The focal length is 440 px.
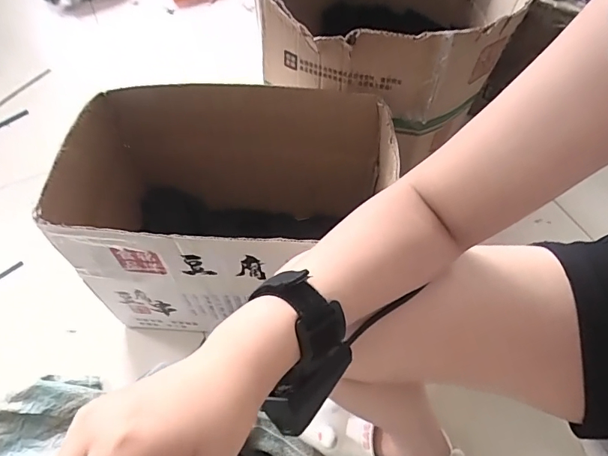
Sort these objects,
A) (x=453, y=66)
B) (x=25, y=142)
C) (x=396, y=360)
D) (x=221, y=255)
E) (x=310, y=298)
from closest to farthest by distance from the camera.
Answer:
(x=310, y=298) → (x=396, y=360) → (x=221, y=255) → (x=453, y=66) → (x=25, y=142)

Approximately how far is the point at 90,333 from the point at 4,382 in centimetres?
16.4

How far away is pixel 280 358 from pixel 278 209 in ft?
2.142

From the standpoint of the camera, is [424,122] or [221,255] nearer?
[221,255]

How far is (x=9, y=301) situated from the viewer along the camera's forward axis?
2.824ft

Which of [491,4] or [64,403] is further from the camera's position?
[491,4]

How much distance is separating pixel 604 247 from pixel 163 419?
0.496 metres

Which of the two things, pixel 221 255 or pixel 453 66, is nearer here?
pixel 221 255

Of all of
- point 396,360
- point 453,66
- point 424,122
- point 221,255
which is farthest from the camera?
point 424,122

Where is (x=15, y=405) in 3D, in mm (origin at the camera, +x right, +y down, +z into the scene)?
(-464, 285, 708)

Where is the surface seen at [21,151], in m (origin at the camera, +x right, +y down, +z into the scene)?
(-0.754, -0.205, 1.175)

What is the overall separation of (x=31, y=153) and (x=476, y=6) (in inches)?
45.34

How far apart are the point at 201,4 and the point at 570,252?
1.087 meters

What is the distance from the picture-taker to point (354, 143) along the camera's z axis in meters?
0.737

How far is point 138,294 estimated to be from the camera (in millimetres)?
693

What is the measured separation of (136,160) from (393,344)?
1.842 ft

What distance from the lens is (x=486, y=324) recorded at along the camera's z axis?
0.388m

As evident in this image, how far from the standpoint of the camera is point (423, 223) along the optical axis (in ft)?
1.082

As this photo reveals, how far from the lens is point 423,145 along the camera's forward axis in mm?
752

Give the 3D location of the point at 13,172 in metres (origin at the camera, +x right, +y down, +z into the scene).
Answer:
(-0.771, -0.148, 1.171)

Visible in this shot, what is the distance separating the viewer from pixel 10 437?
27.45 inches

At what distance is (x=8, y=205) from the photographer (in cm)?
98.8

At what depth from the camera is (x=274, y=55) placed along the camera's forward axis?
2.234 feet
